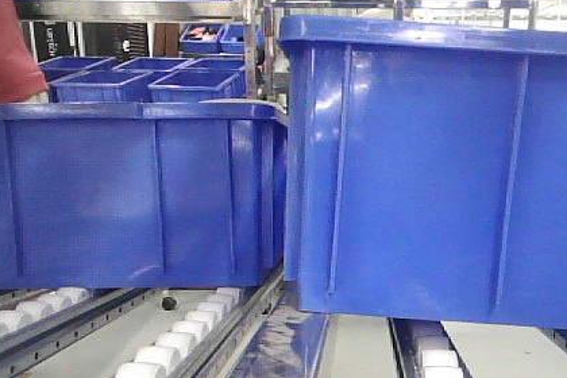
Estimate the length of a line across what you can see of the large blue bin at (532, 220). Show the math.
True size ≈ 17.2 cm
Opposite edges: (525, 325), (545, 32)
Apparent size = √((545 - 525)² + (325 - 32)²) = 294 px
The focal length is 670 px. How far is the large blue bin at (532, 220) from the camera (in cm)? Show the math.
Depth = focal length × true size / apparent size = 670 × 17.2 / 294 = 39.2 cm
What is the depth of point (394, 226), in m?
0.403
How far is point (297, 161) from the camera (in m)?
0.404
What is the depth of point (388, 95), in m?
0.380
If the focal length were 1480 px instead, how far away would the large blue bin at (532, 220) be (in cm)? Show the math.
Depth = focal length × true size / apparent size = 1480 × 17.2 / 294 = 86.6 cm
